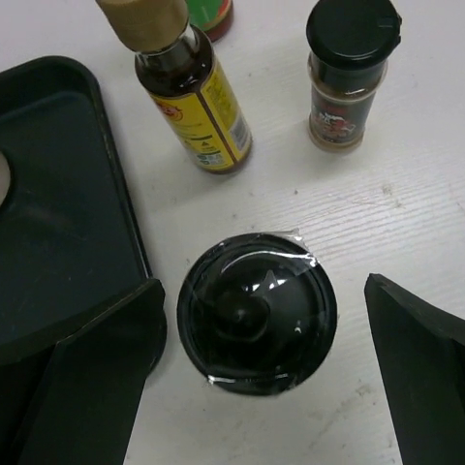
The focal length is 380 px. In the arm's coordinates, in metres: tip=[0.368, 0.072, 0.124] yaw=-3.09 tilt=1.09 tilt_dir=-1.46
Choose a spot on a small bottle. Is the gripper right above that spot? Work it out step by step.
Small bottle: pixel (353, 34)
Where the gripper would land: (263, 285)
Error right in the image ≈ 0.041 m
Error up in the image ≈ 0.107 m
Image right, in the arm's axes = (cos(yaw), sin(yaw)) = (cos(-3.09), sin(-3.09)) = (-0.999, -0.052)
Image up, in the arm's axes = (-sin(yaw), cos(yaw)) = (0.052, -0.999)
Move = error right × image right + error up × image up = 0.041 × (-0.999, -0.052) + 0.107 × (0.052, -0.999) = (-0.035, -0.109) m
Target = tip + move = (0.368, 0.072) + (-0.035, -0.109) = (0.333, -0.037) m
Length of the move = √((-0.035)² + (-0.109)²) = 0.114 m
Lined up (within 0.02 m)? 0.114 ≥ 0.02, so no
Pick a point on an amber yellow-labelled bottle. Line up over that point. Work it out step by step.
Amber yellow-labelled bottle: pixel (180, 73)
Where the gripper would land: (263, 285)
Error right in the image ≈ -0.034 m
Error up in the image ≈ 0.090 m
Image right, in the arm's axes = (cos(yaw), sin(yaw)) = (cos(-3.09), sin(-3.09)) = (-0.999, -0.052)
Image up, in the arm's axes = (-sin(yaw), cos(yaw)) = (0.052, -0.999)
Move = error right × image right + error up × image up = -0.034 × (-0.999, -0.052) + 0.090 × (0.052, -0.999) = (0.039, -0.088) m
Target = tip + move = (0.368, 0.072) + (0.039, -0.088) = (0.407, -0.016) m
Length of the move = √(0.039² + (-0.088)²) = 0.096 m
Lined up before moving (within 0.02 m)? 0.096 ≥ 0.02, so no
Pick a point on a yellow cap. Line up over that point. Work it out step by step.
Yellow cap: pixel (148, 24)
Where the gripper would land: (263, 285)
Error right in the image ≈ -0.035 m
Error up in the image ≈ 0.090 m
Image right, in the arm's axes = (cos(yaw), sin(yaw)) = (cos(-3.09), sin(-3.09)) = (-0.999, -0.052)
Image up, in the arm's axes = (-sin(yaw), cos(yaw)) = (0.052, -0.999)
Move = error right × image right + error up × image up = -0.035 × (-0.999, -0.052) + 0.090 × (0.052, -0.999) = (0.040, -0.088) m
Target = tip + move = (0.368, 0.072) + (0.040, -0.088) = (0.408, -0.016) m
Length of the move = √(0.040² + (-0.088)²) = 0.097 m
Lined up before moving (within 0.02 m)? 0.097 ≥ 0.02, so no
